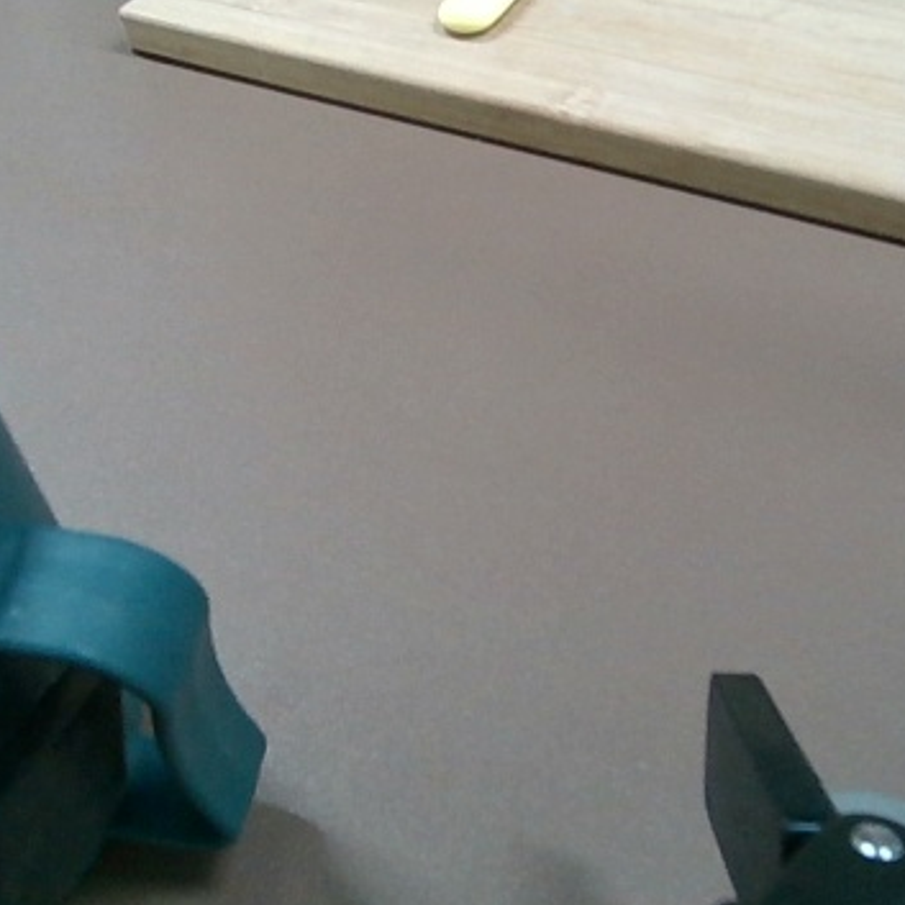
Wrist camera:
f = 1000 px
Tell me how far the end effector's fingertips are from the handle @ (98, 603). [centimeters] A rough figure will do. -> 6 cm
